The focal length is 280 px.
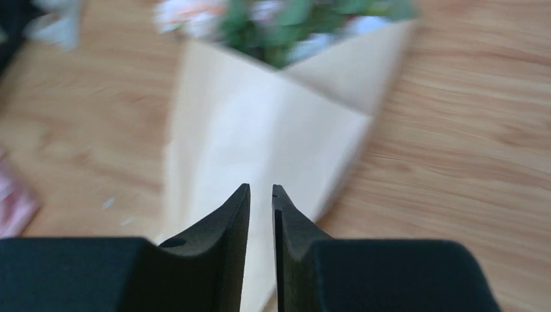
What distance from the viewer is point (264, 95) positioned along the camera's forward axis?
262 millimetres

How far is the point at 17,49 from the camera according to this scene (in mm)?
479

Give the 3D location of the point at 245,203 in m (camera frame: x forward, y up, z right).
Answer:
(0.125, -0.022, -0.012)

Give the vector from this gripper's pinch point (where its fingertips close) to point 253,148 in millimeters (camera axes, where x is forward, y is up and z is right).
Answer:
(116, 25, -13)

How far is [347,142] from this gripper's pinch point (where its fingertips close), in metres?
0.125

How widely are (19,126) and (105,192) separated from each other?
217 millimetres

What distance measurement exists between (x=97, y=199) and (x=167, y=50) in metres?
0.233

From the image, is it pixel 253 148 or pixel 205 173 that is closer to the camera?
pixel 253 148

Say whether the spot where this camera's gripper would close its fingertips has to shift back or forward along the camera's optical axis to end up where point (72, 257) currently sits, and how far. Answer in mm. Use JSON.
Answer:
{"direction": "back", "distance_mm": 117}

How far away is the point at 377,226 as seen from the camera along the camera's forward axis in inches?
11.35

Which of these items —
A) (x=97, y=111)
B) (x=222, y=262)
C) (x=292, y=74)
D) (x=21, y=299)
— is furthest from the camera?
(x=97, y=111)

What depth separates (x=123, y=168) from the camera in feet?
1.260

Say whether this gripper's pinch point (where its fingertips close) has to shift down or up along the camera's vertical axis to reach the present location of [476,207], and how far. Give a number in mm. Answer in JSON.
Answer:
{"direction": "down", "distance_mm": 31}

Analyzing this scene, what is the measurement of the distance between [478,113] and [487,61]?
0.056 metres

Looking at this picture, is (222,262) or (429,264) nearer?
(429,264)

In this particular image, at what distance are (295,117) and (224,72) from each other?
0.091 m

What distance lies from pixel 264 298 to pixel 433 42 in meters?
0.329

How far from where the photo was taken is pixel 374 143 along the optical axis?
301 mm

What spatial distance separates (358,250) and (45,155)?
1.753 ft

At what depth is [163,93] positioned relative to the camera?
38.5 cm

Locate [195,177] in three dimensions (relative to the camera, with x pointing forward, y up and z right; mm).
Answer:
(307, -25, -85)

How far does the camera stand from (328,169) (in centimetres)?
25.2

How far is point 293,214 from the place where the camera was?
101mm

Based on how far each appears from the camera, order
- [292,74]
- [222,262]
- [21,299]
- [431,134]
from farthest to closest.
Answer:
1. [431,134]
2. [292,74]
3. [222,262]
4. [21,299]

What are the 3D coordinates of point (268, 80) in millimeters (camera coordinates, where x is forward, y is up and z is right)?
(262, 69, -4)

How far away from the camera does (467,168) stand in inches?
10.78

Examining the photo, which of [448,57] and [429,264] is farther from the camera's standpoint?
[448,57]
